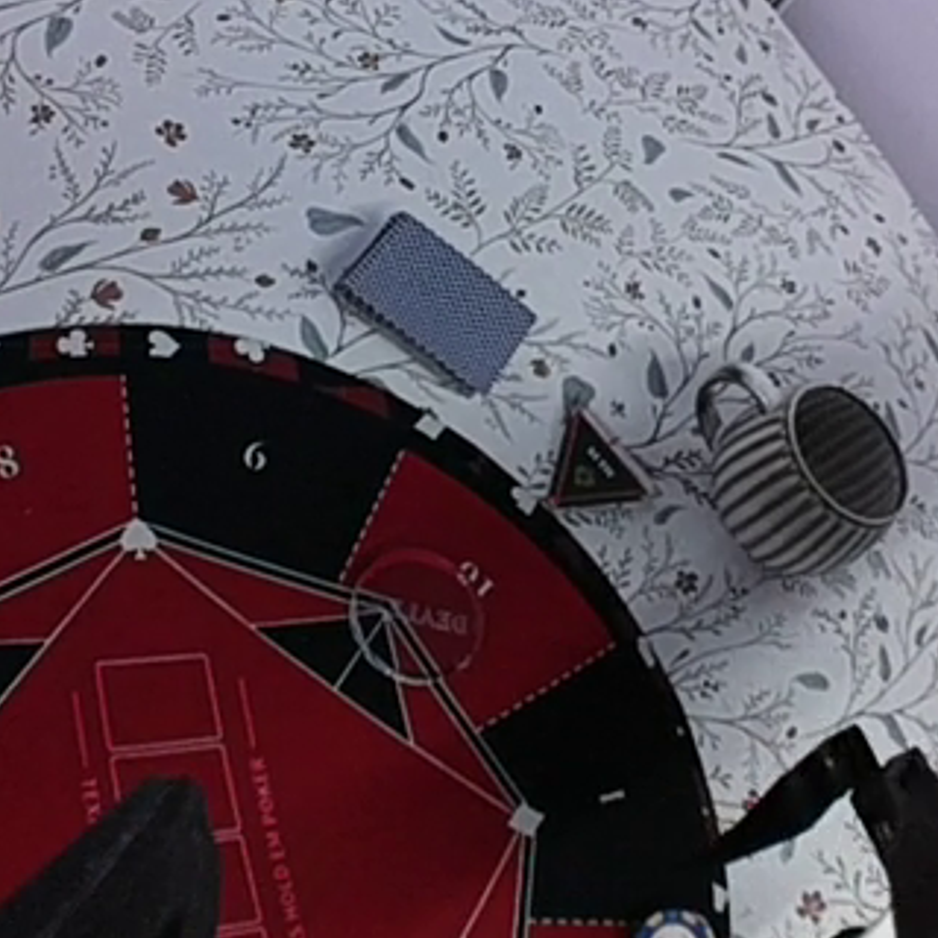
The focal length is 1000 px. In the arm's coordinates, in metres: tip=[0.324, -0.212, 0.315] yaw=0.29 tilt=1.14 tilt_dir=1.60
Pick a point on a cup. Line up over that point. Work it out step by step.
Cup: at (810, 464)
Spot straight below the gripper: (160, 893)
Offset right in the image ≈ 0.287 m
Offset up in the image ≈ 0.230 m
Image right, in the arm's axes = (cos(yaw), sin(yaw)) = (cos(0.29), sin(0.29)) = (0.958, 0.286)
Image up, in the arm's axes = (-sin(yaw), cos(yaw)) = (-0.286, 0.958)
Move = offset right × image right + offset up × image up = 0.287 × (0.958, 0.286) + 0.230 × (-0.286, 0.958) = (0.209, 0.302) m
Goal = tip + move = (0.324, -0.212) + (0.209, 0.302) = (0.533, 0.090) m
Length of the move = √(0.209² + 0.302²) = 0.367 m
Lined up to begin with (within 0.02 m)? 0.367 ≥ 0.02, so no
